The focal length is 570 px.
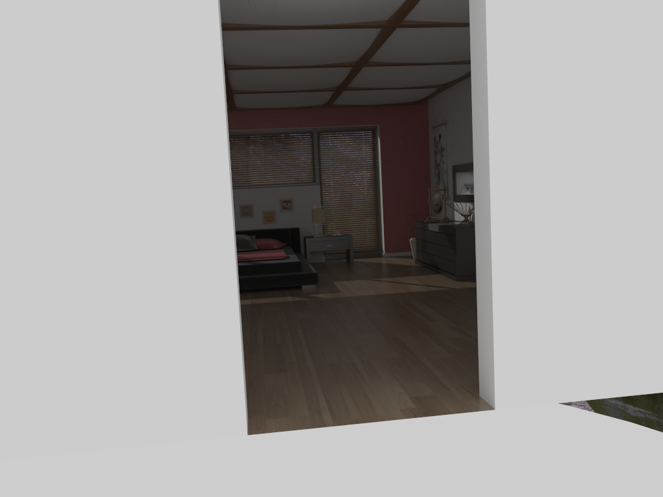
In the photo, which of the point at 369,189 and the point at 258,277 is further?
the point at 369,189

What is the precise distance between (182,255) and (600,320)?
2.03m

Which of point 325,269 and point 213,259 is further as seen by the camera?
point 325,269

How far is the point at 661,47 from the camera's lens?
108 inches

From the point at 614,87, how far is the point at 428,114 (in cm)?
653

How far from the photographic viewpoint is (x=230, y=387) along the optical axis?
8.61 feet

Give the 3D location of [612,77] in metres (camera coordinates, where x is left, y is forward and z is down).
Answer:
(-1.33, 2.73, -0.81)

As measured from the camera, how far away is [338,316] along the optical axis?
5050 mm

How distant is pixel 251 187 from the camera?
9.02 metres

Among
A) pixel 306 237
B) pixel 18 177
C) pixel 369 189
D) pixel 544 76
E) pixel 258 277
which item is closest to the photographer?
pixel 18 177

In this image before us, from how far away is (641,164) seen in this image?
2785 millimetres

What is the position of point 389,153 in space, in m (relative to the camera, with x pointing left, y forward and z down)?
(-0.92, 9.09, -1.51)

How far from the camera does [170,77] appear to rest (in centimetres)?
247

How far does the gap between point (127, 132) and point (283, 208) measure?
21.0 feet

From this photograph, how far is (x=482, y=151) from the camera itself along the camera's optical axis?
2.76 m

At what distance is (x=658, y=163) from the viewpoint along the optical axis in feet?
9.17

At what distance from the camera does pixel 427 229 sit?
7657 mm

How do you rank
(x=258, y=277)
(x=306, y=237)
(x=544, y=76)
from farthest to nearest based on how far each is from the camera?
(x=306, y=237)
(x=258, y=277)
(x=544, y=76)

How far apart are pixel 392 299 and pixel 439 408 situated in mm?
2875

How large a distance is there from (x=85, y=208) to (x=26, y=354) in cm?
69

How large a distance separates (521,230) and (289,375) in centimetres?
163

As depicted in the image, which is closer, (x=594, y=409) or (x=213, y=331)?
(x=213, y=331)

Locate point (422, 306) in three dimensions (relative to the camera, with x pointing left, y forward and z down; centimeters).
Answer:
(-84, 530, 54)
